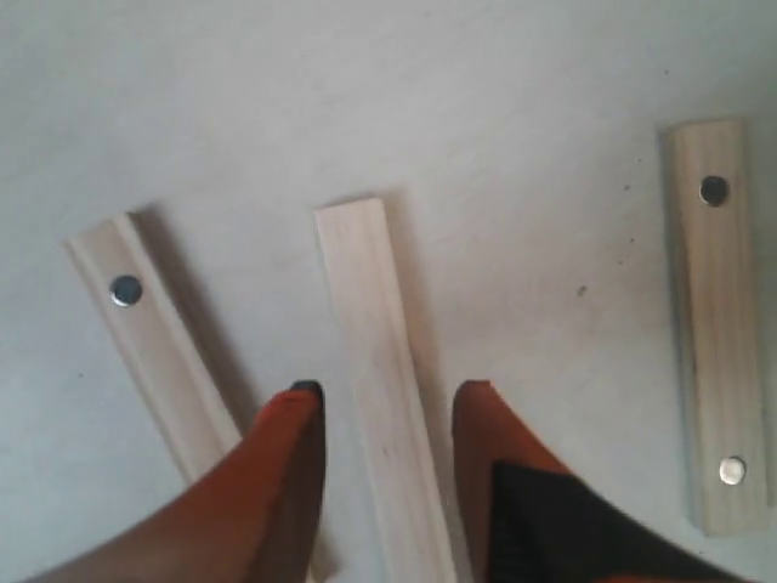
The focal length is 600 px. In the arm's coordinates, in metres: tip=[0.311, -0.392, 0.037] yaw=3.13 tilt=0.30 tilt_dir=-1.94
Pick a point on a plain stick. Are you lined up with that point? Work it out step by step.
Plain stick: at (370, 316)
Going straight down, the gripper lands at: (377, 375)
Offset right in the picture ≈ -0.002 m
Offset up in the picture ≈ 0.016 m
Picture right, in the arm's axes = (cos(yaw), sin(yaw)) = (cos(3.13), sin(3.13)) = (-1.000, 0.012)
Picture up, in the arm's axes = (-sin(yaw), cos(yaw)) = (-0.012, -1.000)
Move = offset right * picture right + offset up * picture up = -0.002 * (-1.000, 0.012) + 0.016 * (-0.012, -1.000) = (0.002, -0.016) m
Goal = tip + move = (0.311, -0.392) + (0.002, -0.016) = (0.313, -0.408) m
Length of the move = sqrt(0.002^2 + (-0.016)^2) = 0.016 m
Lined up (within 0.02 m)? 0.016 < 0.02, so yes
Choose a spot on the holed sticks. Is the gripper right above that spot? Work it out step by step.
Holed sticks: at (147, 329)
Going straight down, the gripper lands at: (377, 375)
Offset right in the picture ≈ -0.058 m
Offset up in the picture ≈ 0.013 m
Picture right, in the arm's axes = (cos(yaw), sin(yaw)) = (cos(3.13), sin(3.13)) = (-1.000, 0.012)
Picture up, in the arm's axes = (-sin(yaw), cos(yaw)) = (-0.012, -1.000)
Move = offset right * picture right + offset up * picture up = -0.058 * (-1.000, 0.012) + 0.013 * (-0.012, -1.000) = (0.058, -0.014) m
Goal = tip + move = (0.311, -0.392) + (0.058, -0.014) = (0.369, -0.406) m
Length of the move = sqrt(0.058^2 + (-0.014)^2) = 0.060 m
Lined up (within 0.02 m)? 0.060 >= 0.02, so no
